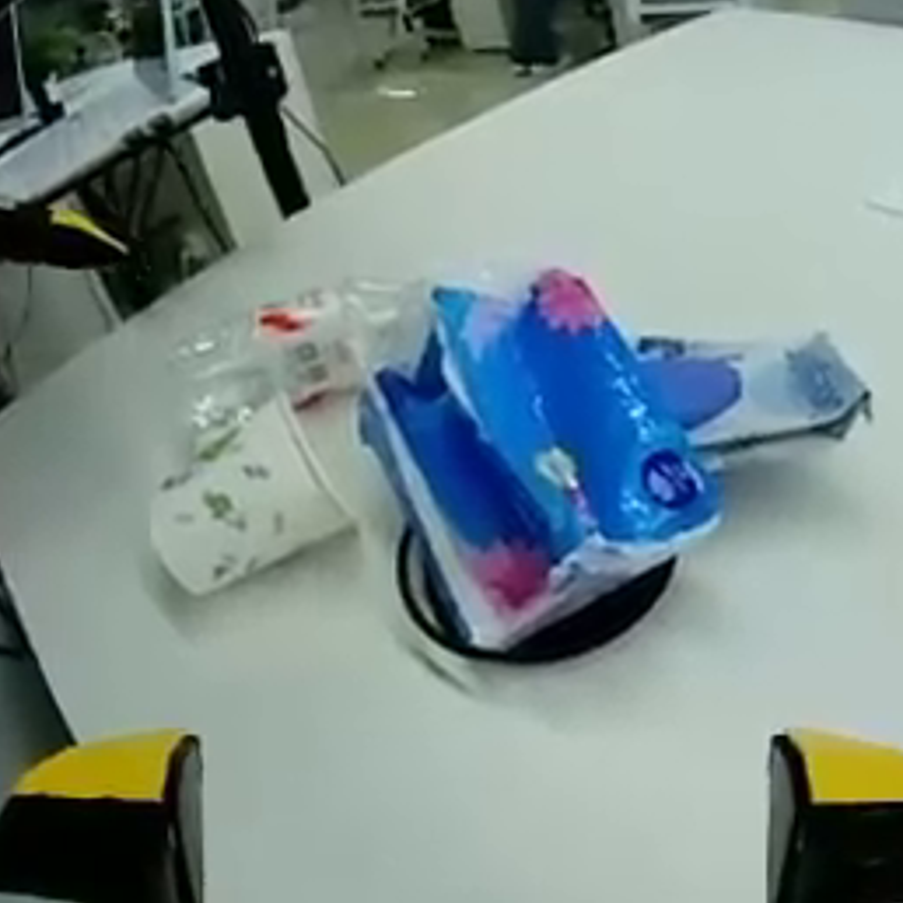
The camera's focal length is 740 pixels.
**If a flashlight at the blue plastic tissue pack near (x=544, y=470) were aimed straight at the white paper cup, which way across the photo would its beam point, left or right?**
left

**If someone looks at a mirrored copy of this photo, which side, left or right, should they search for the white paper cup?**
right

